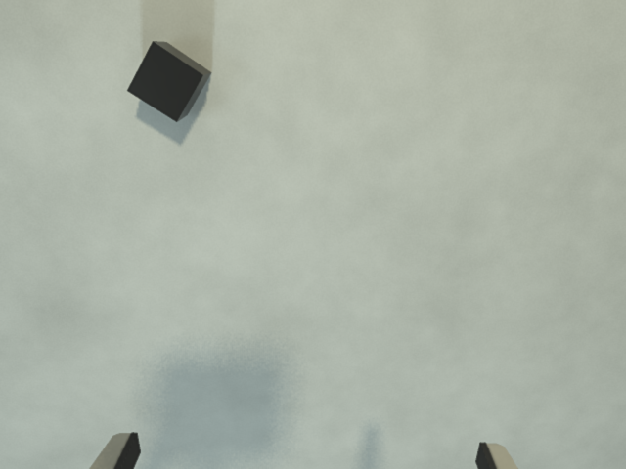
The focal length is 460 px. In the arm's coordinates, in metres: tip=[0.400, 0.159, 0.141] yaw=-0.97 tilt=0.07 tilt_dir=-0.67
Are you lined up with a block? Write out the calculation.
Block: pixel (168, 80)
Where the gripper would land: (297, 257)
Offset right in the image: about -0.058 m
Offset up in the image: about 0.098 m
Image right, in the arm's axes = (cos(yaw), sin(yaw)) = (cos(-0.97), sin(-0.97)) = (0.565, -0.825)
Image up, in the arm's axes = (-sin(yaw), cos(yaw)) = (0.825, 0.565)
Move = offset right * image right + offset up * image up = -0.058 * (0.565, -0.825) + 0.098 * (0.825, 0.565) = (0.048, 0.103) m
Target = tip + move = (0.400, 0.159) + (0.048, 0.103) = (0.448, 0.262) m
Length of the move = sqrt(0.048^2 + 0.103^2) = 0.114 m
Lined up (within 0.02 m)? 0.114 >= 0.02, so no
